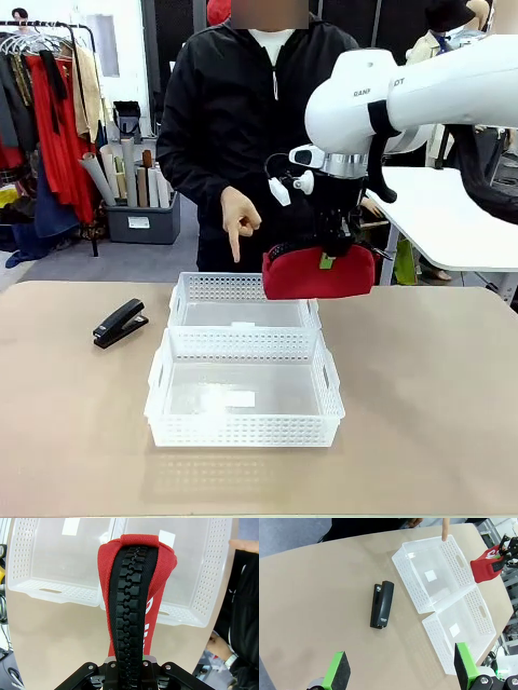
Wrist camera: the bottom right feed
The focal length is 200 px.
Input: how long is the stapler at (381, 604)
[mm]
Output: 117 millimetres.
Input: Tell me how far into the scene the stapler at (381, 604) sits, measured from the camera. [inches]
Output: 18.2 inches.
